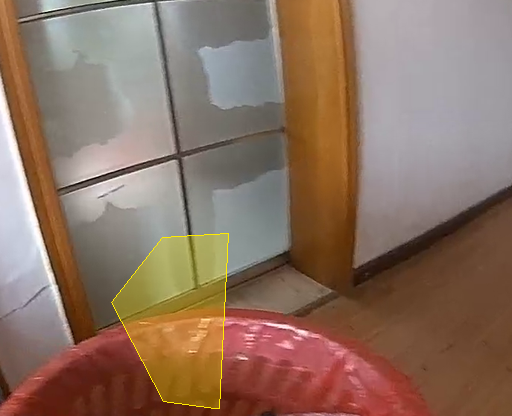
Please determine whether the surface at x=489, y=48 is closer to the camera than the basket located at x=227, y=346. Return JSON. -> {"answer": false}
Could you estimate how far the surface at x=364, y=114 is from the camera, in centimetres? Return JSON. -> {"answer_cm": 152}
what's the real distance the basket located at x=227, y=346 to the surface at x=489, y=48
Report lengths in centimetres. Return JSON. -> {"answer_cm": 229}
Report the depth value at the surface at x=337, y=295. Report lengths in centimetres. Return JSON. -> {"answer_cm": 169}
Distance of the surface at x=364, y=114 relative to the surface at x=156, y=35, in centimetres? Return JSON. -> {"answer_cm": 71}
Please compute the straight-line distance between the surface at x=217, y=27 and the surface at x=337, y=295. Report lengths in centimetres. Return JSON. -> {"answer_cm": 103}
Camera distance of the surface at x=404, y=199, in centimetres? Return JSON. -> {"answer_cm": 181}
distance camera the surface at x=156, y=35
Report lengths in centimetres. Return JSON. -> {"answer_cm": 130}
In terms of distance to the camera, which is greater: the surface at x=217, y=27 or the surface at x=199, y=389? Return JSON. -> {"answer": "surface at x=217, y=27"}
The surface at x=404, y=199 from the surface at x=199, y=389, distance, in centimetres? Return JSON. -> {"answer_cm": 160}
